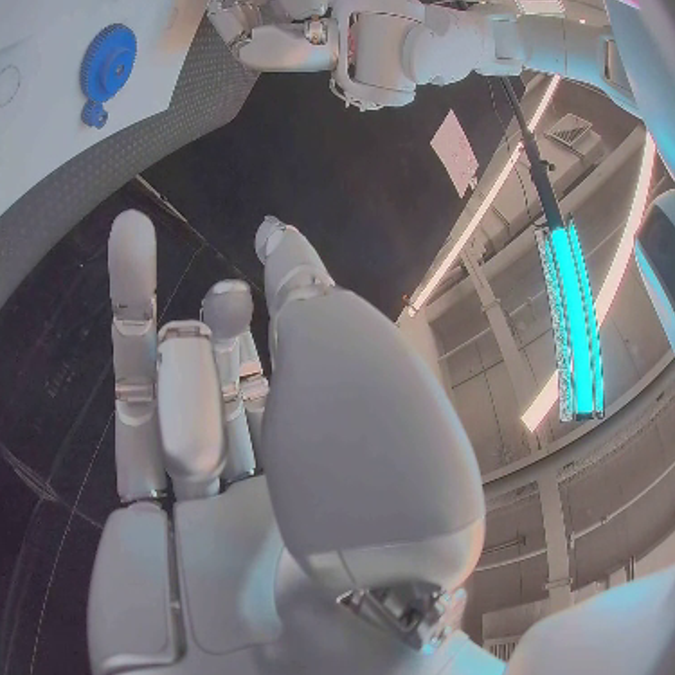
* **estimated depth of pixel 472,360 (m):** 2.70
* **pixel 495,396 camera depth (m):** 2.40
* **pixel 193,101 depth (from camera) (m):** 0.30
* **pixel 452,342 depth estimate (m):** 2.88
